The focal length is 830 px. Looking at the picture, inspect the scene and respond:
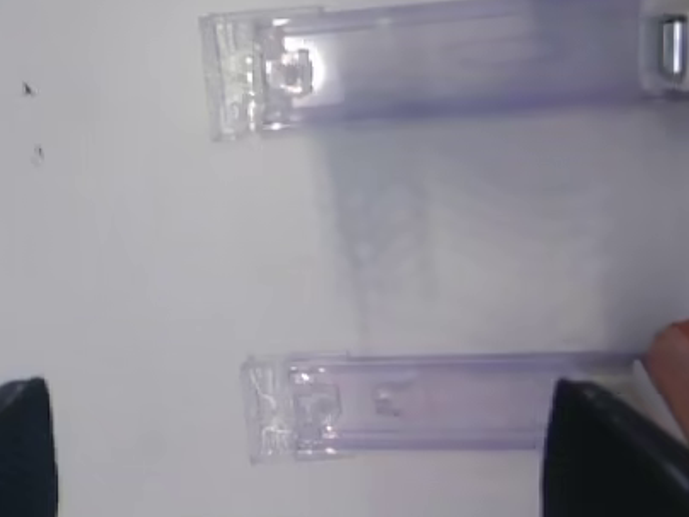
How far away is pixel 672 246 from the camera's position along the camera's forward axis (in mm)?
263

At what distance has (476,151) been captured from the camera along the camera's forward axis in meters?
0.259

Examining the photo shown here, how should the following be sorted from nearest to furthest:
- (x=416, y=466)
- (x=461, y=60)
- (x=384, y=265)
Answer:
(x=461, y=60) < (x=384, y=265) < (x=416, y=466)

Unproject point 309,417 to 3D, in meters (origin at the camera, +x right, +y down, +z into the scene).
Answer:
(-0.012, 0.055, 0.293)

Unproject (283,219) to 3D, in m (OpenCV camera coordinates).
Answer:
(-0.020, -0.013, 0.271)

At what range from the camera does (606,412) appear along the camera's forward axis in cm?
10.9

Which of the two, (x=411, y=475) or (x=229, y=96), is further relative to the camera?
(x=411, y=475)

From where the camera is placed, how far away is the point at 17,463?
3.97 inches

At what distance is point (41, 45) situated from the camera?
0.851ft

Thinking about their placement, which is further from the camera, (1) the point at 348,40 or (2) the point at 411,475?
(2) the point at 411,475

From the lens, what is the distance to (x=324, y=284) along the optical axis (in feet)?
0.911

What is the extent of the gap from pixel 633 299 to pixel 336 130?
107mm

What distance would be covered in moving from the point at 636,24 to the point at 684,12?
3.5cm

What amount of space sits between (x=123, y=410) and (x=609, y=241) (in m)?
0.175

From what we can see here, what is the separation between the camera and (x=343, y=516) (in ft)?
1.000

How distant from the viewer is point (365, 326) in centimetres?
28.1

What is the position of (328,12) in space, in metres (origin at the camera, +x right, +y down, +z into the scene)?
(-0.005, -0.074, 0.248)

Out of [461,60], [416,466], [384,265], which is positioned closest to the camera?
[461,60]

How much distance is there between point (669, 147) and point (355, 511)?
0.529 ft

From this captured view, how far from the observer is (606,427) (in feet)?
0.342

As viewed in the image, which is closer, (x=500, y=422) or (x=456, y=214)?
(x=456, y=214)

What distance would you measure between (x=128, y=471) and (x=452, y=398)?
0.122 metres

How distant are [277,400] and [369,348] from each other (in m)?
0.038
